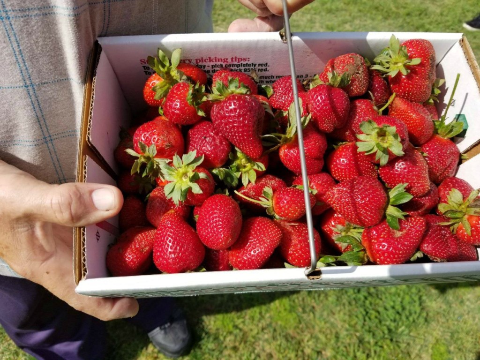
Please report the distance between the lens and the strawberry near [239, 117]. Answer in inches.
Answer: 12.0
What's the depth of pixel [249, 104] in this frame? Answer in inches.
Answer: 12.1
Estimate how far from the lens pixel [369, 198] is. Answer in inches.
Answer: 12.4
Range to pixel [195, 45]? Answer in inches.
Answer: 13.9
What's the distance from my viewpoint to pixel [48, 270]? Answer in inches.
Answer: 13.3
